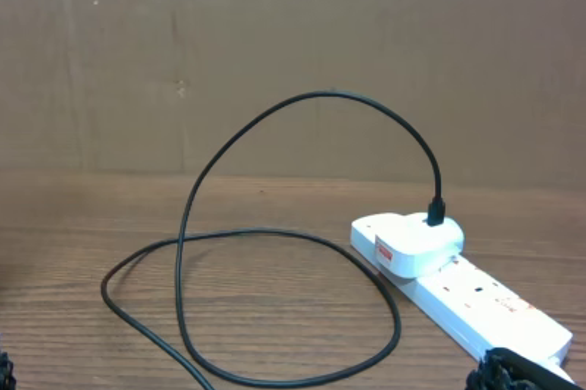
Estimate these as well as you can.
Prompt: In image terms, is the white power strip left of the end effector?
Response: no

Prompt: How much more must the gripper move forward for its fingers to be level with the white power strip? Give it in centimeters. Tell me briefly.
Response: 20.4 cm from the fingertips.

